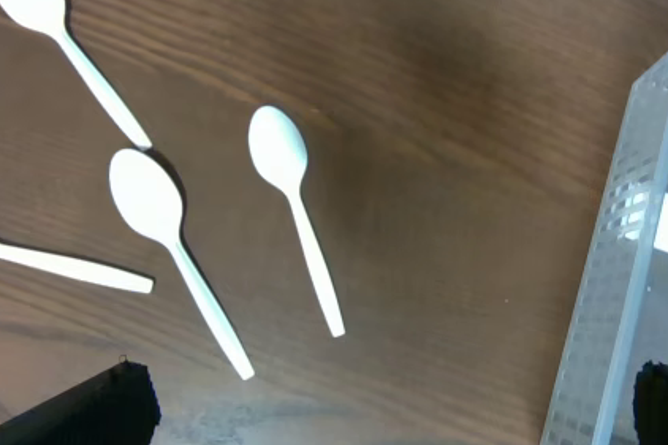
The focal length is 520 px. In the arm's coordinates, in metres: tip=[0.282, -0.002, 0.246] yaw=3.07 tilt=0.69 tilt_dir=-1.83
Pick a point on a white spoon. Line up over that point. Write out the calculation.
White spoon: pixel (277, 148)
Spot straight below the gripper: (325, 342)
Offset right in the image ≈ -0.039 m
Offset up in the image ≈ 0.132 m
Image right, in the arm's axes = (cos(yaw), sin(yaw)) = (cos(3.07), sin(3.07)) = (-0.997, 0.072)
Image up, in the arm's axes = (-sin(yaw), cos(yaw)) = (-0.072, -0.997)
Move = offset right × image right + offset up × image up = -0.039 × (-0.997, 0.072) + 0.132 × (-0.072, -0.997) = (0.029, -0.134) m
Goal = tip + move = (0.282, -0.002) + (0.029, -0.134) = (0.311, -0.136) m
Distance to move = √(0.029² + (-0.134)²) = 0.137 m
Lined up before the move (within 0.02 m)? 0.137 ≥ 0.02, so no
